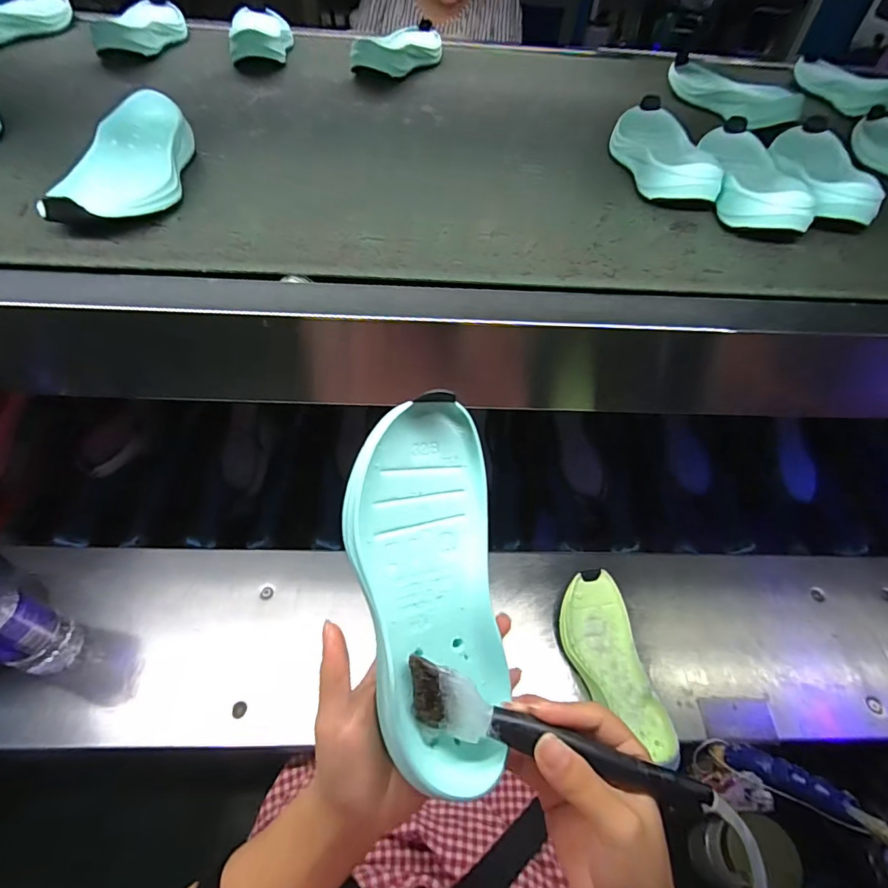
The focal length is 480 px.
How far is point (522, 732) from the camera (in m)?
0.252
